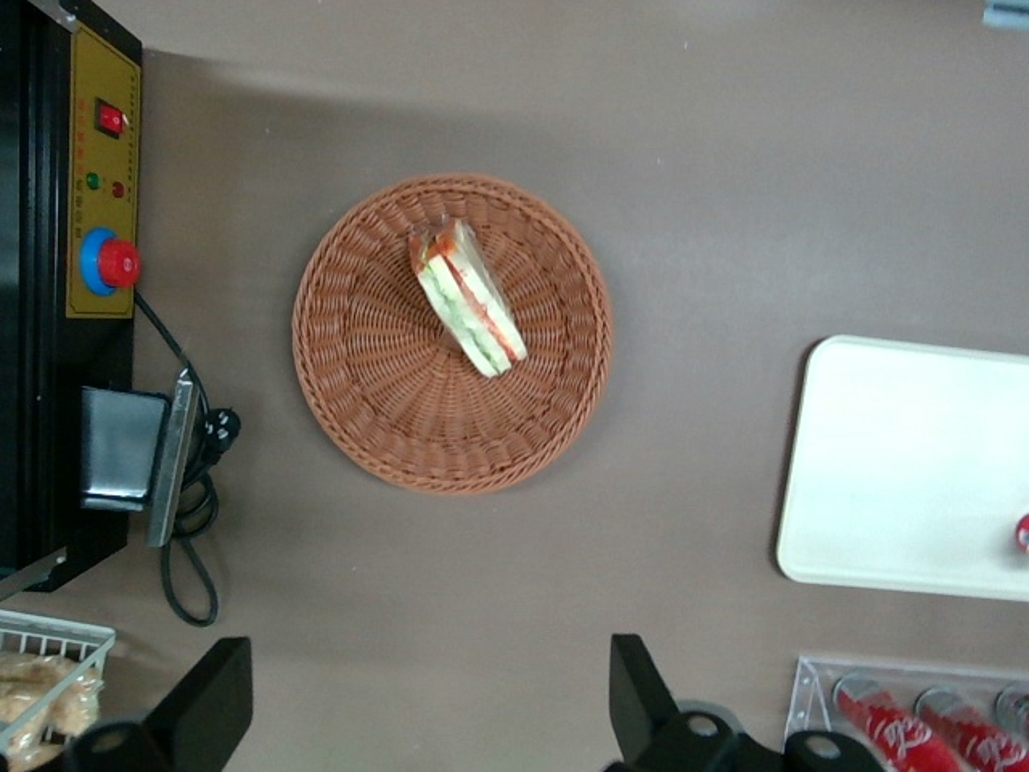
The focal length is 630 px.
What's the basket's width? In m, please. 0.296
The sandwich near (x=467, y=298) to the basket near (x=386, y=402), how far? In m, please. 0.152
